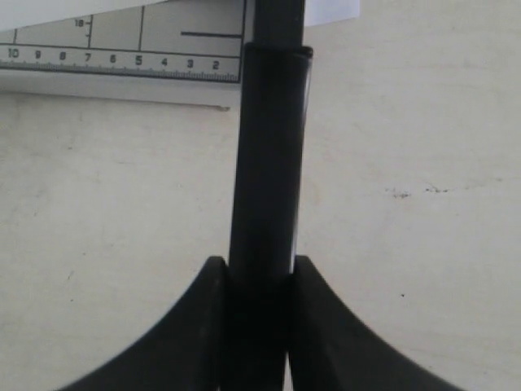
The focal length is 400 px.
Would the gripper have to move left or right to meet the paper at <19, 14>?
left
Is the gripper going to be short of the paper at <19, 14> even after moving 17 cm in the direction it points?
No
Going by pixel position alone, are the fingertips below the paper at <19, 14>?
Yes
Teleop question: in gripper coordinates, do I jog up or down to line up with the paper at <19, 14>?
Up
